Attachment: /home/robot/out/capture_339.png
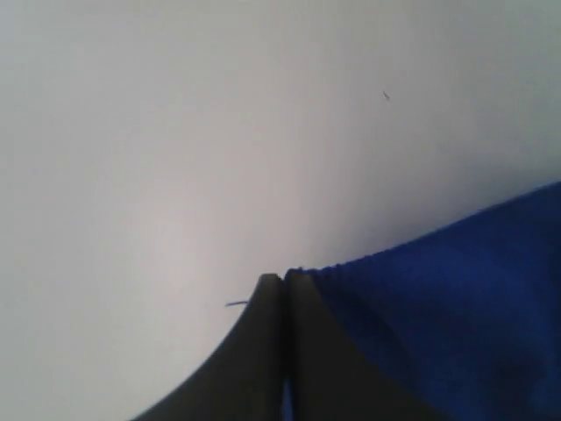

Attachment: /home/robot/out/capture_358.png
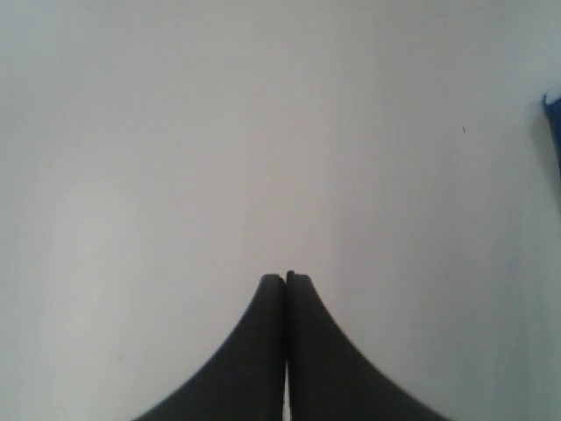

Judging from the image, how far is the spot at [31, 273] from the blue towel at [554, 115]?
385 millimetres

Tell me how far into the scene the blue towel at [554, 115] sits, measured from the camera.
333 millimetres

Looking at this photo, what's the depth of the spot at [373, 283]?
297 millimetres

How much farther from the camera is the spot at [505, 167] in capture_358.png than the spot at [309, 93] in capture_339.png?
58 millimetres

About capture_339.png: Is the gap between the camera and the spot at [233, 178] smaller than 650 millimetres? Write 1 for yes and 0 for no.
1

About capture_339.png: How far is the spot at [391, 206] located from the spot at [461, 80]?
86 millimetres

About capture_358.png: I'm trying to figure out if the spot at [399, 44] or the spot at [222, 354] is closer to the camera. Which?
the spot at [222, 354]

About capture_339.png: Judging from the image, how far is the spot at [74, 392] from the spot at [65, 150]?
147 millimetres

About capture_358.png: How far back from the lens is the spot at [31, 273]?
272 millimetres

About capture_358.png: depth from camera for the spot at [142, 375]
270 millimetres

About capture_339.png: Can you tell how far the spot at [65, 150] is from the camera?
276 millimetres

